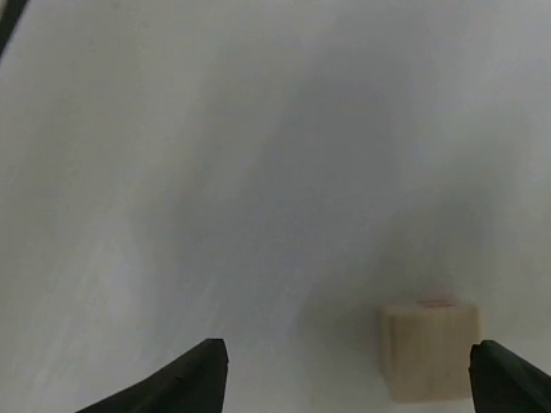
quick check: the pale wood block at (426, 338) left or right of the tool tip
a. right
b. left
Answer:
a.
